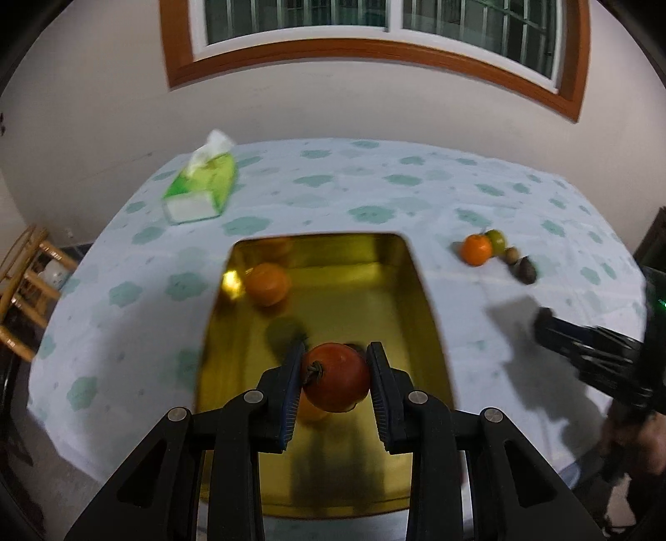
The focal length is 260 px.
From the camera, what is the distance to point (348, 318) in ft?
0.795

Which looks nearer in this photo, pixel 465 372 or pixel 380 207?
pixel 465 372

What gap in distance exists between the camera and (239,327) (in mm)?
234

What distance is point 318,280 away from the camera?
10.64 inches

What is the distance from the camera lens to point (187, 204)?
0.329 meters

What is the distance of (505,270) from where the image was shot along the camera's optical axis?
28.4cm

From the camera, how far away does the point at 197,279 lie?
0.276 m

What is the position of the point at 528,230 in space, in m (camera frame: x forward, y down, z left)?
(0.344, -0.090, -0.337)

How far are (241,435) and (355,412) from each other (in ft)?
0.493

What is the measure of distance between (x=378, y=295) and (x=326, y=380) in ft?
0.564

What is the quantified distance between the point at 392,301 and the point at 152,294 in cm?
28.5

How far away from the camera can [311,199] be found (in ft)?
1.239

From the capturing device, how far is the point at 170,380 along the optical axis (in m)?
0.196

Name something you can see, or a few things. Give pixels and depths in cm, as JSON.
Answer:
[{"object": "orange", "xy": [267, 284], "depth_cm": 23.5}, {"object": "gold-lined tin box", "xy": [421, 287], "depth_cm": 21.1}, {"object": "red tomato", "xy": [336, 377], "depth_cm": 9.6}, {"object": "tissue pack", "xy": [202, 189], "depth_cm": 32.1}]

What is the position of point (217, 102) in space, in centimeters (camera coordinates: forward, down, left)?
(63.0, -59.4, 38.6)

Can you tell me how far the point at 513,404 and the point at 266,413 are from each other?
0.753 ft

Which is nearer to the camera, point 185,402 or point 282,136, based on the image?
point 185,402

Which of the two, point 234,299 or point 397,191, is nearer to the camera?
point 234,299
